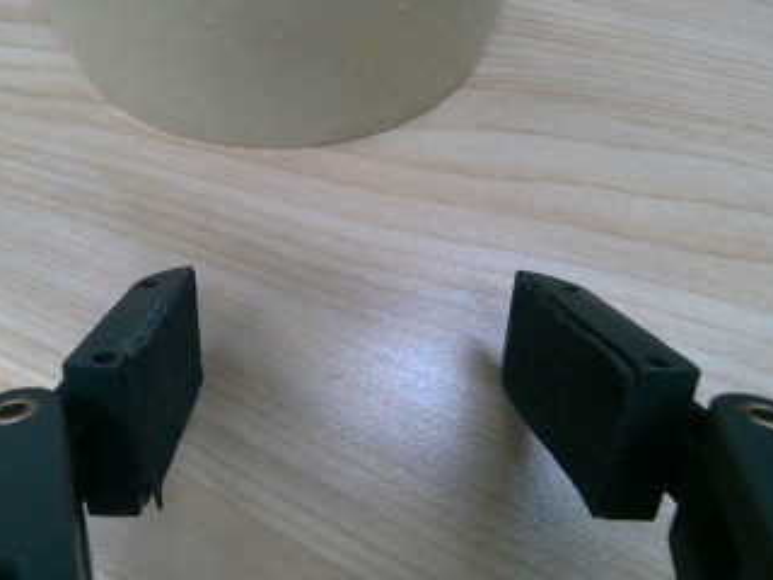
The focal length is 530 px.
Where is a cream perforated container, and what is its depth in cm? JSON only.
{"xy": [257, 73], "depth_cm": 11.6}
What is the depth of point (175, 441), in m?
0.079
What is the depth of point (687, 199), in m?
0.129
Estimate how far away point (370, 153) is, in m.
0.135
